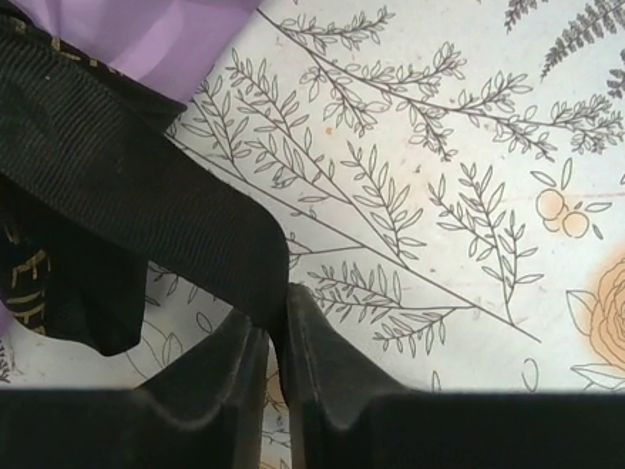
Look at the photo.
Q: How much distance lies between the spot at 338,130 and the spot at 77,109, point to point?
Options: 0.085 meters | 0.186 meters
A: 0.085 meters
Q: What's the range from the camera to the spot at 209,280?
Options: 0.078 meters | 0.185 meters | 0.120 meters
A: 0.120 meters
Q: Depth reading at the spot at 608,324?
Options: 0.119 meters | 0.182 meters
A: 0.182 meters
Q: Work out how far the spot at 296,121 is from the camera's viewpoint.
Options: 0.101 meters | 0.060 meters | 0.169 meters
A: 0.169 meters
Q: hey which is further back, the spot at 77,109 or the spot at 338,130
Options: the spot at 338,130 | the spot at 77,109
A: the spot at 338,130
